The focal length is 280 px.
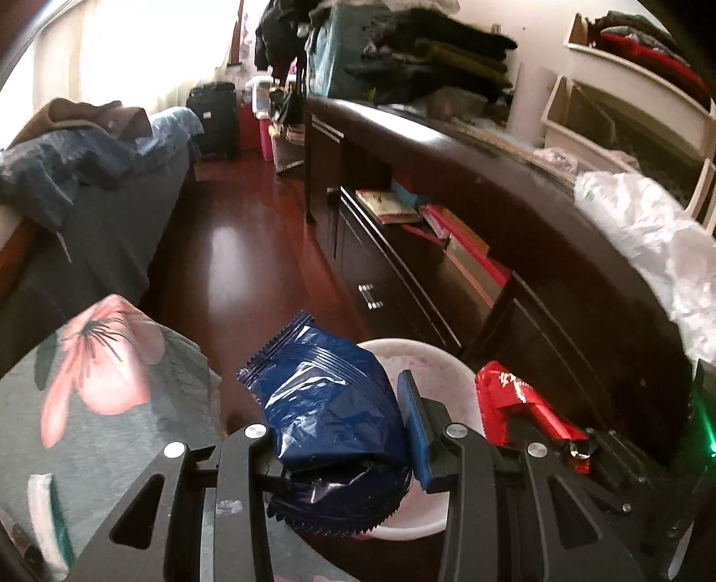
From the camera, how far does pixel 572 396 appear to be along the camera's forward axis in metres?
0.211

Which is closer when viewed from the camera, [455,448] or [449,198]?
[455,448]

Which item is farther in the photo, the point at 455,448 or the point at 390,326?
the point at 390,326

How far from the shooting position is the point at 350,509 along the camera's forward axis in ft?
0.229

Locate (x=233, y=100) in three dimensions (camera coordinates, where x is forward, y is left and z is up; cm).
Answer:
(183.6, 108.8, 171.2)

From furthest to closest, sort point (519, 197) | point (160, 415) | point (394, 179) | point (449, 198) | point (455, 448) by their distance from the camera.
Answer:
1. point (394, 179)
2. point (449, 198)
3. point (519, 197)
4. point (160, 415)
5. point (455, 448)

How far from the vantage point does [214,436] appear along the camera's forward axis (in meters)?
0.274

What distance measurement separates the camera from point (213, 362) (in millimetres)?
778

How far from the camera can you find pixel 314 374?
0.341 ft

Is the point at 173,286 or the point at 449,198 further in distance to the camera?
the point at 173,286

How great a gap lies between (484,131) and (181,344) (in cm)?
60.2

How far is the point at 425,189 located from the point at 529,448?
41.1cm

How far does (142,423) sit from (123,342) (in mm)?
90

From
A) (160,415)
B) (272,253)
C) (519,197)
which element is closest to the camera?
(160,415)

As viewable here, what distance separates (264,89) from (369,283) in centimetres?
190.0

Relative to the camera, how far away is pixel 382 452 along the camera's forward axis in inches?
2.93

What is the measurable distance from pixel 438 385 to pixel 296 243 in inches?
41.78

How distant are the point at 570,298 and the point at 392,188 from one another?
683 millimetres

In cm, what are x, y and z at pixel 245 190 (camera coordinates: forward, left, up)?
(164.3, 73.7, 67.1)

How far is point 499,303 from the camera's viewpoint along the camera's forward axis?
1.023ft

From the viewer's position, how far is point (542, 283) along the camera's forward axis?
245 mm

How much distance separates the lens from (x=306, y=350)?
118 mm

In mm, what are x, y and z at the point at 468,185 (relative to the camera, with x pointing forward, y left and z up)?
(314, -140, 135)
